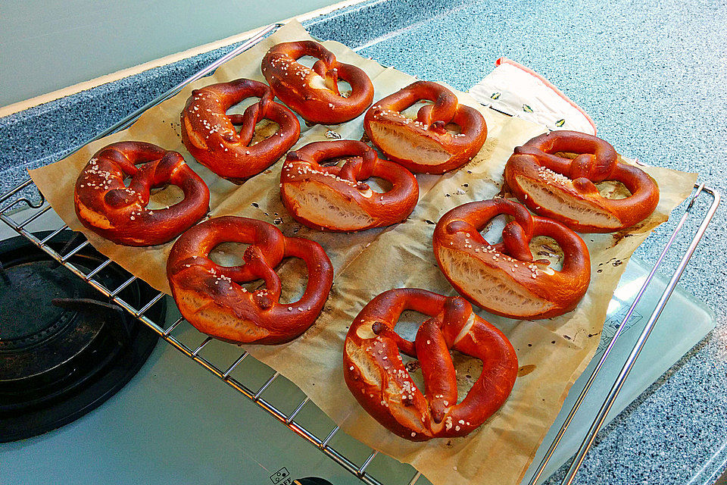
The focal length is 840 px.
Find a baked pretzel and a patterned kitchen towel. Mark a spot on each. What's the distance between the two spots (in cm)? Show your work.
Baked pretzel: at (435, 362), depth: about 56.0 cm
Patterned kitchen towel: at (530, 98), depth: about 81.8 cm
Gap across the image: about 24.9 cm
Depth gap = 81.8 - 56.0 = 25.8 cm
Total distance = sqrt(gap across the image^2 + depth gap^2) = sqrt(24.9^2 + 25.8^2) = 35.9 cm
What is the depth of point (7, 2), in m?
0.670
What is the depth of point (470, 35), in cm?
97.3
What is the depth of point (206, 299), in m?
0.589
